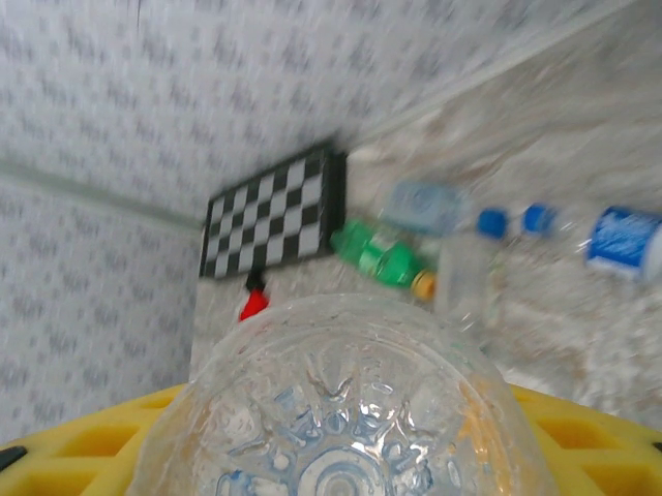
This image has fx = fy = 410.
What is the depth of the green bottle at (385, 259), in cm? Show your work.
Physical span ≈ 5.3 cm
Edges: (375, 278), (396, 240)
Span in pixels = √((396 − 375)² + (278 − 240)²) = 43 px
Distance = focal length × physical span / span in pixels = 410 × 5.3 / 43 = 50.5 cm
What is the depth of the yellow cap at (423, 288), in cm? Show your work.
Physical span ≈ 3.3 cm
Edges: (423, 271), (423, 300)
Span in pixels = 300 − 271 = 29 px
Distance = focal length × physical span / span in pixels = 410 × 3.3 / 29 = 46.7 cm
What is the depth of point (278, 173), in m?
0.705
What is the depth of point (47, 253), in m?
0.749
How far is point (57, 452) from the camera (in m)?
0.064
